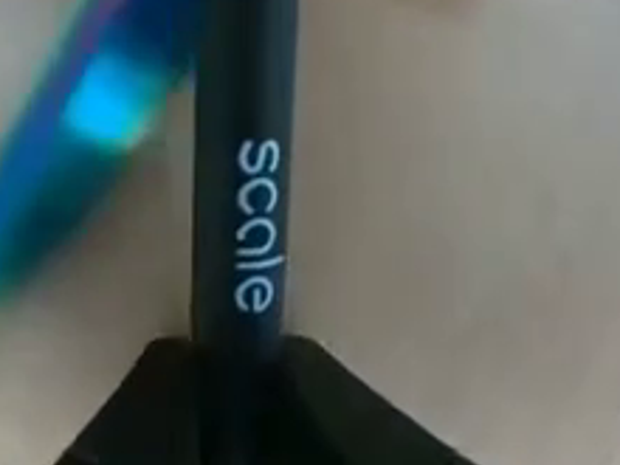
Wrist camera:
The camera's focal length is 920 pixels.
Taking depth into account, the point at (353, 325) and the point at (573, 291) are 1.0 inches apart.
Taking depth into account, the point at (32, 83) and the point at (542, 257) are 2.4 inches apart.
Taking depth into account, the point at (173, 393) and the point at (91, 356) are 0.9 inches apart.
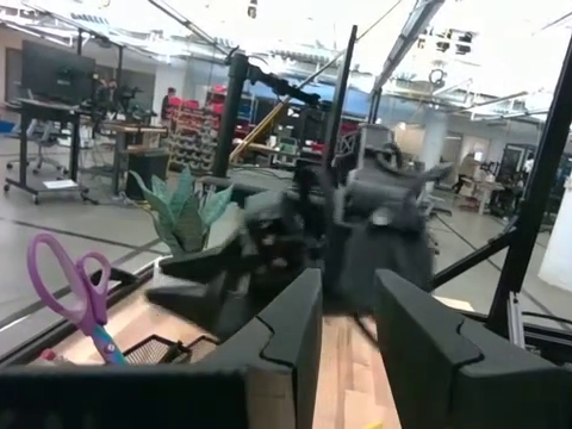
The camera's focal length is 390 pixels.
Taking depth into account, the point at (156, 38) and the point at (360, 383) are 224.8 inches apart.
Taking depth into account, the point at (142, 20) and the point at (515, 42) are 187.2 inches apart.
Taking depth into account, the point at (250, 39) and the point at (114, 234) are 123.1 inches apart.
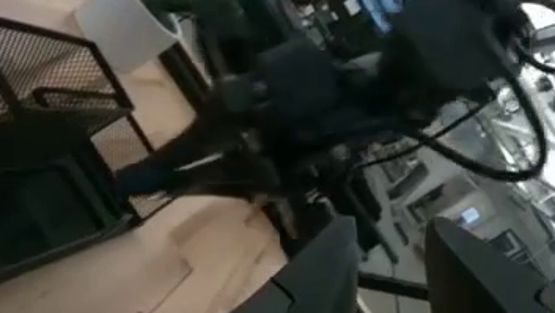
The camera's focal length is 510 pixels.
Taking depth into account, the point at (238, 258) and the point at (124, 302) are 8.9 inches apart.
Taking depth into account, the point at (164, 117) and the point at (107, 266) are 12.1 inches apart.
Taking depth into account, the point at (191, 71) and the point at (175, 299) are 18.1 inches apart.
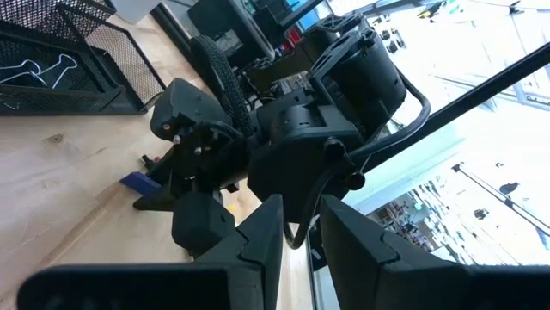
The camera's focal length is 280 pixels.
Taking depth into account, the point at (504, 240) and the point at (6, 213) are 188.5 inches apart.
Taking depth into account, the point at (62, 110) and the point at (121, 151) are 2.7 inches apart.
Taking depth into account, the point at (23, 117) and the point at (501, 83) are 35.9 inches apart.
